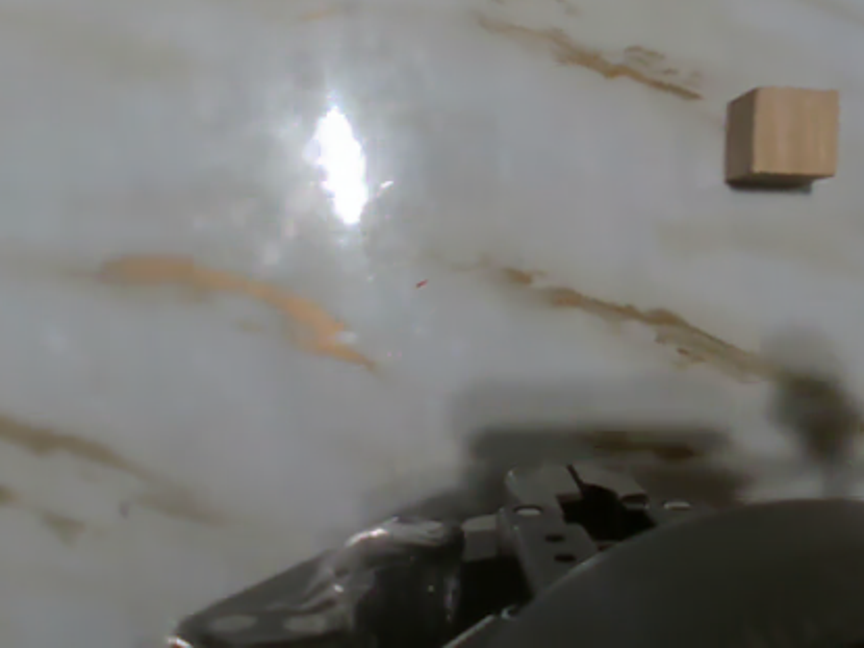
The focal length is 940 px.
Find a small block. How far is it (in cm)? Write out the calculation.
Position in the image: (779, 117)
Edges: (726, 134), (834, 139)
Apparent size = √((834 − 726)² + (139 − 134)²) = 108 px
Real size ≈ 3.7 cm
Depth = focal length × real size ÷ apparent size = 940 × 3.7 ÷ 108 = 32.2 cm
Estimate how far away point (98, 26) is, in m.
0.356
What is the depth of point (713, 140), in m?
0.360
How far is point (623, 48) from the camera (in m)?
0.360
